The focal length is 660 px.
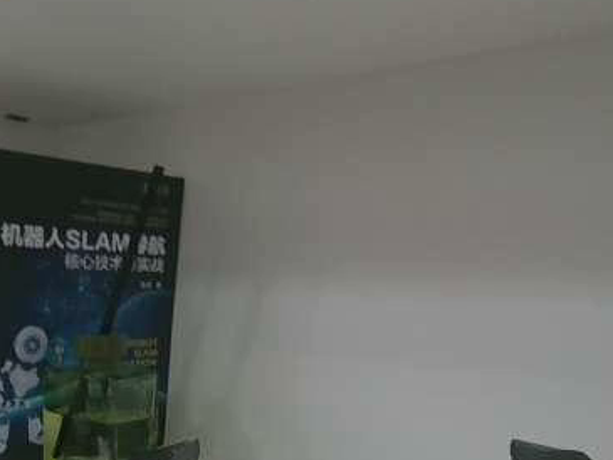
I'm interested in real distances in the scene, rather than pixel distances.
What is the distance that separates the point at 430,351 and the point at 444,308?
0.111 ft

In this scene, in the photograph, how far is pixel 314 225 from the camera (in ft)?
1.774

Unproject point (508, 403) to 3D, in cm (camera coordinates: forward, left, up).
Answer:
(44.1, -13.9, -12.0)

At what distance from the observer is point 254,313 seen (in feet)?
1.869

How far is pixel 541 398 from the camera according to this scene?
1.408 feet

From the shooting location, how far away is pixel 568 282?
426 millimetres

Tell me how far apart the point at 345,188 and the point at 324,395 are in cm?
16.7

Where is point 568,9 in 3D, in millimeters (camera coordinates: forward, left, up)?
(394, -153, 128)

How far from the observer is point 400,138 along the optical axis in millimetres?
504

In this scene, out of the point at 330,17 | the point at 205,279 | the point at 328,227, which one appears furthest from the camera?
the point at 205,279

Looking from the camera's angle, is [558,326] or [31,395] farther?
[31,395]

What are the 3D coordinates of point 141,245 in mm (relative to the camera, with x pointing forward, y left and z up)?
(595, 147, -15)

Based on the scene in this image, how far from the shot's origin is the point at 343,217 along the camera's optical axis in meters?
0.527

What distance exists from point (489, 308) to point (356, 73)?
0.207m

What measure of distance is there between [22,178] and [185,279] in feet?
0.554

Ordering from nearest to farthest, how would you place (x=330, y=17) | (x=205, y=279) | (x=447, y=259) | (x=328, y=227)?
(x=330, y=17) → (x=447, y=259) → (x=328, y=227) → (x=205, y=279)

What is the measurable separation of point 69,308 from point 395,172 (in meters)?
0.287

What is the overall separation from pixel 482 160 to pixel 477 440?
198 millimetres

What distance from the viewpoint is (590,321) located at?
417mm

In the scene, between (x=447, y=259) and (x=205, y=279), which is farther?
(x=205, y=279)

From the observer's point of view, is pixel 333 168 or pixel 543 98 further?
pixel 333 168

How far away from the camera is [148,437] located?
50.0 cm

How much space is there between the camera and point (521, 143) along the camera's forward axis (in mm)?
452
